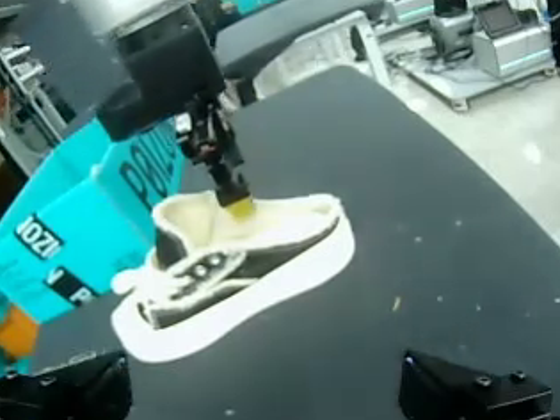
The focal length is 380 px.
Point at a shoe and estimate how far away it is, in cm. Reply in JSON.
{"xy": [219, 266], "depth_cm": 31.3}
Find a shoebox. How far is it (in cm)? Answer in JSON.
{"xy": [77, 226], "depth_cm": 44.0}
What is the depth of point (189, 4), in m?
0.247
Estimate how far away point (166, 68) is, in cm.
25.5
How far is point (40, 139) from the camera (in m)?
3.230
